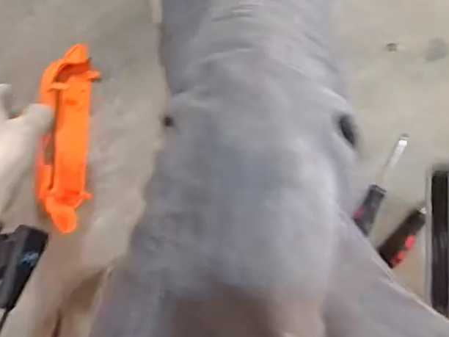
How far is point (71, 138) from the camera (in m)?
0.76
